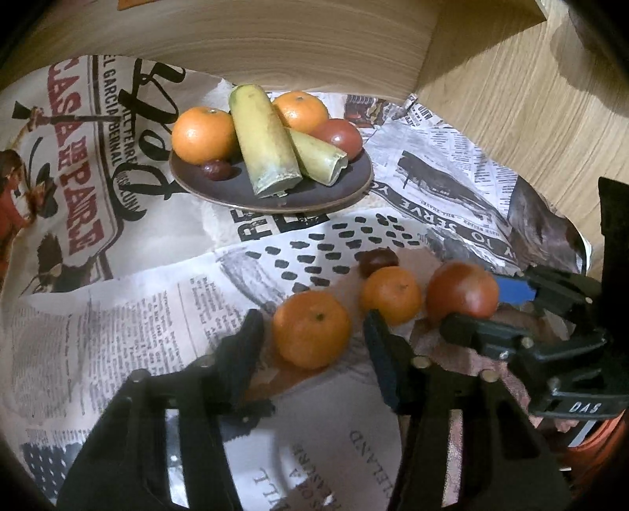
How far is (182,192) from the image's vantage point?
0.580ft

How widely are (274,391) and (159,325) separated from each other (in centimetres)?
7.3

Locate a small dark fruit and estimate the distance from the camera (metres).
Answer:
(378, 261), 0.147 metres

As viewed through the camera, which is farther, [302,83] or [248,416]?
[302,83]

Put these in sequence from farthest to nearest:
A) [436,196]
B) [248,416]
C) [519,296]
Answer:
[436,196] → [519,296] → [248,416]

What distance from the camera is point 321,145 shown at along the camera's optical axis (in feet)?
0.60

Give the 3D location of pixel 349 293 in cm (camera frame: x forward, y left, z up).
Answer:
(14.7, -2.2, -2.5)

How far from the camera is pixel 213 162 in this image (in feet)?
0.58

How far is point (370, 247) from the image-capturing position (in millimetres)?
173

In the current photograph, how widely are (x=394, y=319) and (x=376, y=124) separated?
1.190 ft

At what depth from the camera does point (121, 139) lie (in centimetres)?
16.8

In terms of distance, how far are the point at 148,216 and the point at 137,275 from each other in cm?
5.5

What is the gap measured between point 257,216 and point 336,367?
12.0 cm

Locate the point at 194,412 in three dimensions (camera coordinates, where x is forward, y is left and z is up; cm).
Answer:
(5.2, 3.4, -4.6)

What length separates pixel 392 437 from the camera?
3.48 inches

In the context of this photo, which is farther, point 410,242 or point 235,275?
point 410,242

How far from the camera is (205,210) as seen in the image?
173 millimetres

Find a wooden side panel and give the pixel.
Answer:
(530, 98)

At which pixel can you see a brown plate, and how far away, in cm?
[334, 188], 20.2 cm

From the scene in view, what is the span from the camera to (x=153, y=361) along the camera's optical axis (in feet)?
0.32
